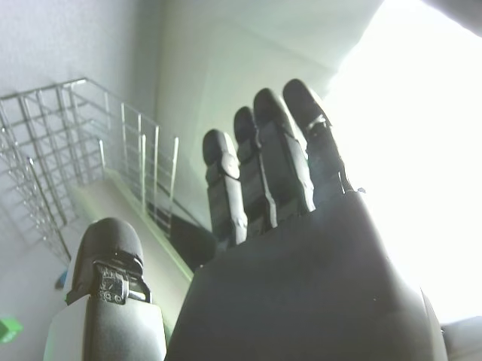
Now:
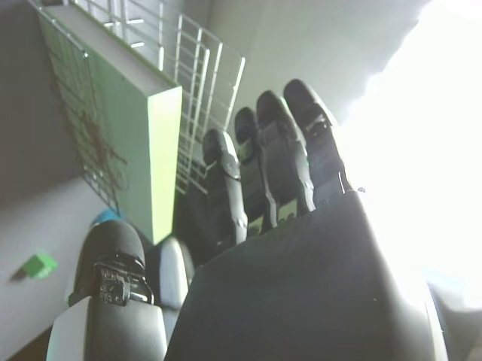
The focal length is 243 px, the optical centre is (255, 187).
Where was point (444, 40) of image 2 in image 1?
[353, 102]
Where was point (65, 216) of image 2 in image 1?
[28, 279]
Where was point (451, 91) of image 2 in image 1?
[367, 142]
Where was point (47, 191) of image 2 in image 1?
[8, 260]
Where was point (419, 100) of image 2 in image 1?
[343, 150]
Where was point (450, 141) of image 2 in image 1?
[375, 181]
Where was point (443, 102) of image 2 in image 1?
[363, 151]
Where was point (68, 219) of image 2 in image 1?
[31, 282]
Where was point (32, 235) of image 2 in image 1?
out of view
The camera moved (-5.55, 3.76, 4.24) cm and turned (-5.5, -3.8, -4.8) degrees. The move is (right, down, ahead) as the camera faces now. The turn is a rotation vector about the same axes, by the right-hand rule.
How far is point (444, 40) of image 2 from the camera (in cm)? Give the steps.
Match in image 1: (353, 102)
Lens distortion: too large to triangulate
Estimated depth ≈ 29.5 cm
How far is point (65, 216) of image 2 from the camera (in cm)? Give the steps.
Match in image 1: (28, 279)
Lens distortion: too large to triangulate
Estimated depth ≈ 38.9 cm
